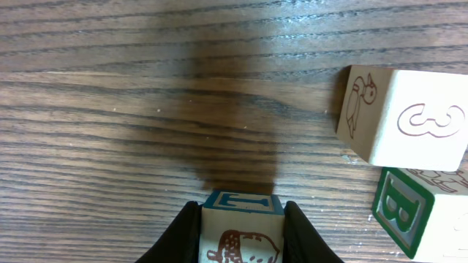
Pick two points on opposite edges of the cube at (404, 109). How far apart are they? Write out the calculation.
True size ≈ 3.0 cm
Endpoints: (399, 167), (408, 70)
Size in pixels = sqrt((408 - 399)^2 + (167 - 70)^2) = 97 px
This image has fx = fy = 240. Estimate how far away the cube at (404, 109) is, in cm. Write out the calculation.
Distance from the camera = focal length * true size / size in pixels = 240 * 3.0 / 97 = 7.4 cm
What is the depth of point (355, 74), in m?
0.090
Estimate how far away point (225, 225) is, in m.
0.085
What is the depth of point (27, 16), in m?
0.091
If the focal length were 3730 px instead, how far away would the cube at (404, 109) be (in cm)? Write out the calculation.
Distance from the camera = focal length * true size / size in pixels = 3730 * 3.0 / 97 = 115.4 cm
